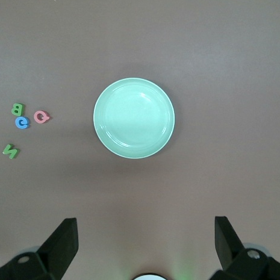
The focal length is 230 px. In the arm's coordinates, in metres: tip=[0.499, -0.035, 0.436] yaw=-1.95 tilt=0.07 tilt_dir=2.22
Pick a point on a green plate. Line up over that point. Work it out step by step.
Green plate: pixel (134, 118)
Going straight down, the gripper lands at: (161, 129)
Offset right in the picture ~ -0.068 m
Offset up in the picture ~ 0.029 m
Picture right, in the arm's axes = (cos(yaw), sin(yaw)) = (cos(-1.95), sin(-1.95)) = (-0.370, -0.929)
Picture up, in the arm's axes = (-sin(yaw), cos(yaw)) = (0.929, -0.370)
Move = offset right * picture right + offset up * picture up = -0.068 * (-0.370, -0.929) + 0.029 * (0.929, -0.370) = (0.052, 0.052) m
New position = tip + move = (0.499, -0.035) + (0.052, 0.052) = (0.551, 0.017) m
Length of the move = sqrt(0.052**2 + 0.052**2) = 0.074 m
Lined up before moving (within 0.02 m)? 0.074 >= 0.02, so no
